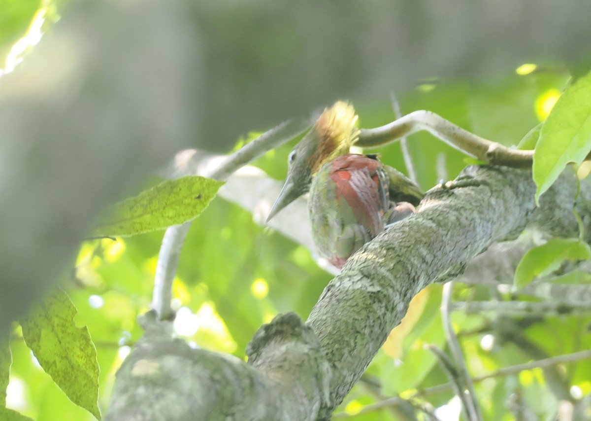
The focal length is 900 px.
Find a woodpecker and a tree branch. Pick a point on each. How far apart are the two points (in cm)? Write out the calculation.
Woodpecker: pixel (344, 186), depth ≈ 54.3 cm
Tree branch: pixel (420, 261), depth ≈ 44.5 cm
Difference in the image plane ≈ 5.1 cm
Depth difference = 54.3 - 44.5 = 9.8 cm
Straight-line distance = √(difference in the image plane² + depth difference²) = √(5.1² + 9.8²) = 11.0 cm
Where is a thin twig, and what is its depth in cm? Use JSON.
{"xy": [217, 172], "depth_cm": 54.9}
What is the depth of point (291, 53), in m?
0.28
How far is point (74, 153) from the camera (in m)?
0.27
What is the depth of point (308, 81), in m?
0.28
